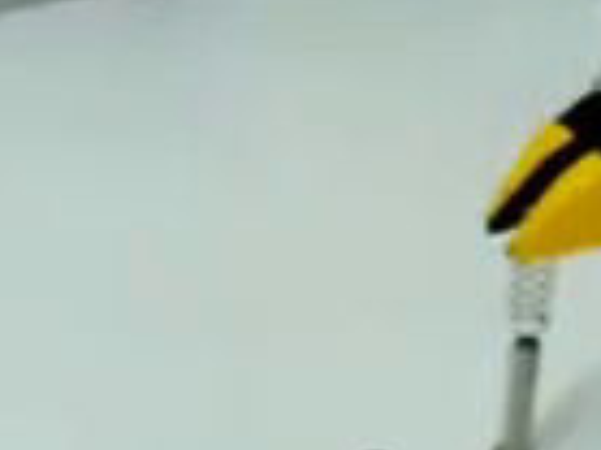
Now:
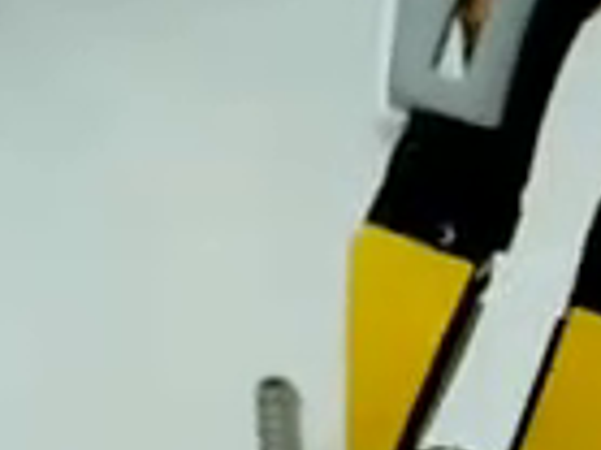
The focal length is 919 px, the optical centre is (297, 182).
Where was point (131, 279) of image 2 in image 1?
[361, 259]
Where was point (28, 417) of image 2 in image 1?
[267, 367]
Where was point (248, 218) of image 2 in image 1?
[467, 219]
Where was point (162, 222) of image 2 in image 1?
[387, 214]
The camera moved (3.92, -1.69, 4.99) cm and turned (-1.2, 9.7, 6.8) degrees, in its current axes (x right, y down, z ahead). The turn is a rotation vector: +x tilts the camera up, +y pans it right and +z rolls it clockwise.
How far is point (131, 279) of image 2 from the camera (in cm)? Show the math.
Same point in image 1: (361, 259)
Lens distortion: small
With the camera's turn undone = (361, 259) rotated by (1.2, -9.7, -6.8) degrees = (213, 241)
Shift in x = 213 − 131 = 82 px
Pixels from centre = 213 − 297 = -84 px
Depth = (focal length × move right − pixels from centre × move ahead) ÷ shift = (919 × 3.92 − (-84) × 4.99) ÷ 82 = (3602.48 − (-419.16)) ÷ 82 = 4021.64 ÷ 82 = 49.0 cm
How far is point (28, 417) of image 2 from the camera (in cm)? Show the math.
Same point in image 1: (267, 367)
Lens distortion: too large to triangulate
Estimated depth ≈ 37.8 cm
